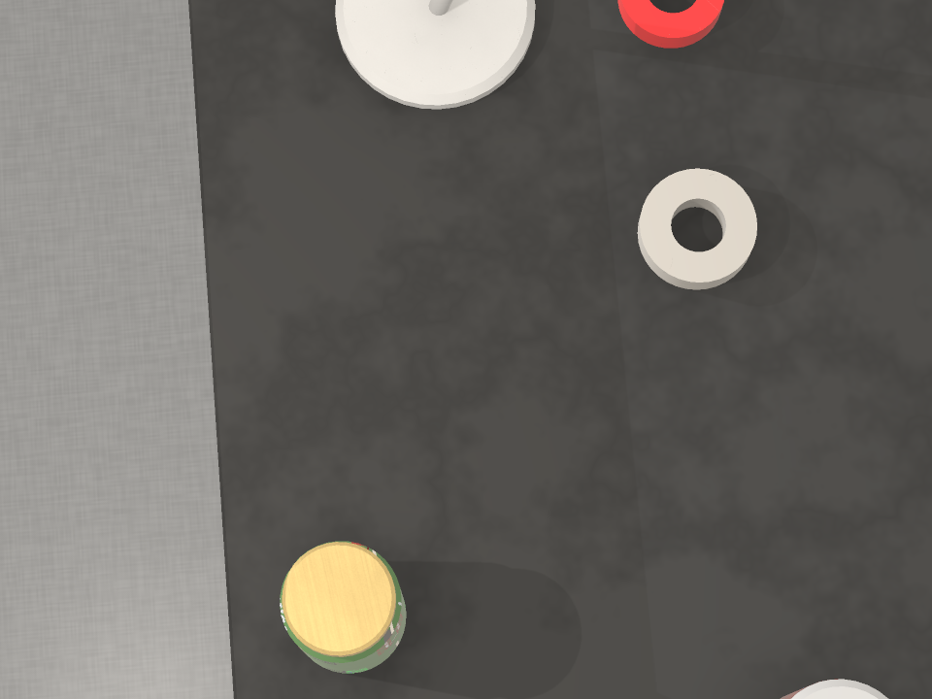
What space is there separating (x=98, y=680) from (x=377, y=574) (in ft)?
3.060

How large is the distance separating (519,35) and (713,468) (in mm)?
279

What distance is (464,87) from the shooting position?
1.398 metres

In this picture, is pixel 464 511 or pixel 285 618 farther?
pixel 464 511

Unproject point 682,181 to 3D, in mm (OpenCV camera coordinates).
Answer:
(126, -98, 1385)

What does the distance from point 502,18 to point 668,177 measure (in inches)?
5.40

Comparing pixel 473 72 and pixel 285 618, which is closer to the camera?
pixel 285 618

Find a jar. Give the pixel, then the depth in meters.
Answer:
[343, 607], 1.244 meters

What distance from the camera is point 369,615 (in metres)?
1.243

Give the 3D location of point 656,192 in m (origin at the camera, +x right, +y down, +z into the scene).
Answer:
(0.111, -0.091, 1.384)

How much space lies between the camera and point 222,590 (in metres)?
2.134

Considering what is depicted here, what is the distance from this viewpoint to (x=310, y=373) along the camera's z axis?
1383mm

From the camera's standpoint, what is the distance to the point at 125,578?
2.136m

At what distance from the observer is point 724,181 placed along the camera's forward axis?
4.545 ft

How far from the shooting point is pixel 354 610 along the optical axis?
48.94 inches

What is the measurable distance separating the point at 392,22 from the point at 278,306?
0.595ft

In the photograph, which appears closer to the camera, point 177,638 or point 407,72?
point 407,72

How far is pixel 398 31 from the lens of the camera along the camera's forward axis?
140.5cm
